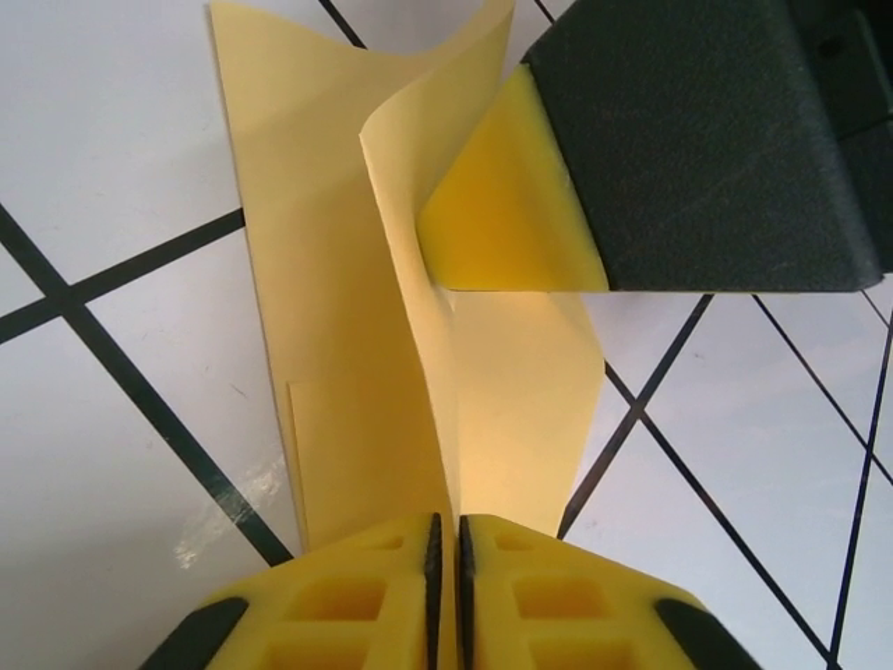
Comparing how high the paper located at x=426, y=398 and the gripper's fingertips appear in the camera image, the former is higher.
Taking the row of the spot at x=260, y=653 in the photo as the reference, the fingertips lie above it.
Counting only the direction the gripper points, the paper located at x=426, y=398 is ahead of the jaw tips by 32 millimeters.
